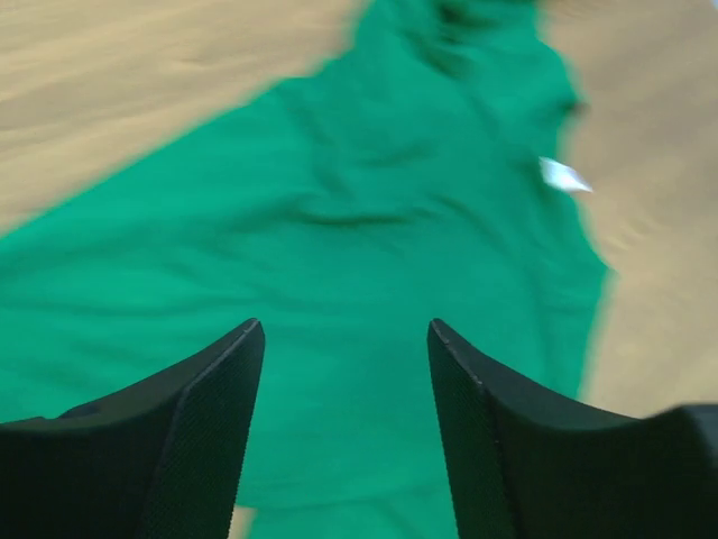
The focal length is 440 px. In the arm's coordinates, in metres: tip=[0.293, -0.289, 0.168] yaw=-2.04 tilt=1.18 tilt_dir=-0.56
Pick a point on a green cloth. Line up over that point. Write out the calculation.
Green cloth: pixel (360, 204)
Going straight down, the gripper lands at: (303, 367)
Offset right in the image ≈ 0.035 m
Offset up in the image ≈ 0.113 m
Image right, in the arm's axes = (cos(yaw), sin(yaw)) = (cos(-2.04), sin(-2.04)) = (-0.452, -0.892)
Image up, in the arm's axes = (-sin(yaw), cos(yaw)) = (0.892, -0.452)
Move = offset right * image right + offset up * image up = 0.035 * (-0.452, -0.892) + 0.113 * (0.892, -0.452) = (0.085, -0.082) m
New position = tip + move = (0.293, -0.289) + (0.085, -0.082) = (0.378, -0.371) m
Distance to move = sqrt(0.085^2 + (-0.082)^2) = 0.118 m
Lined up before the move (within 0.02 m)? 0.118 >= 0.02, so no
